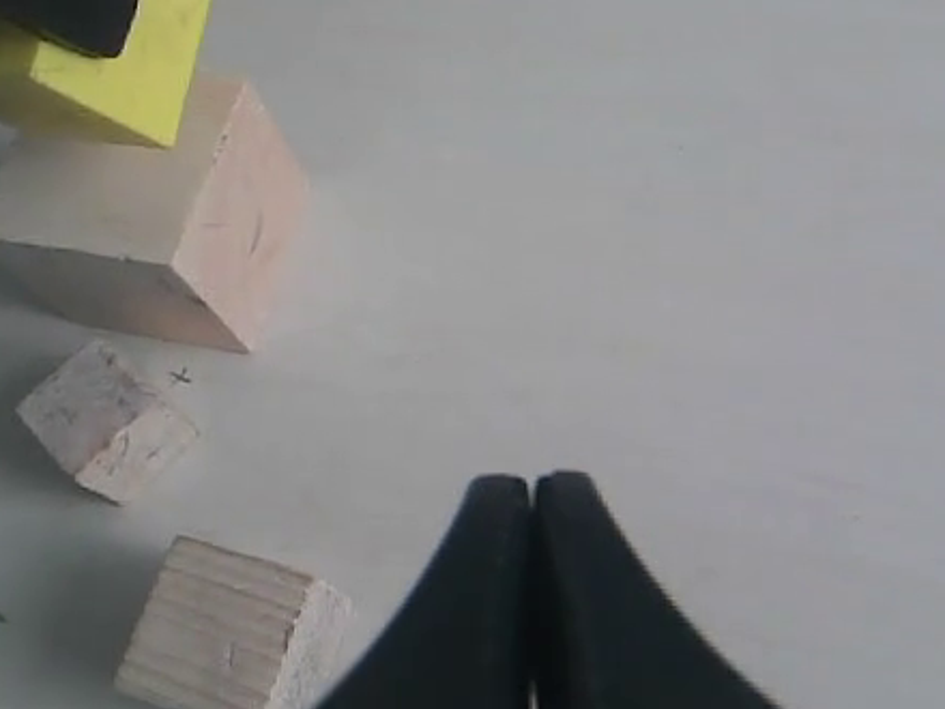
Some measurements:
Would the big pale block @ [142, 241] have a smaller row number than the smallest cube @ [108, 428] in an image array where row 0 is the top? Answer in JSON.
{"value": "yes"}
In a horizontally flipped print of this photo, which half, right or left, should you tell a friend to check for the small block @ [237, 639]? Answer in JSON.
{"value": "right"}
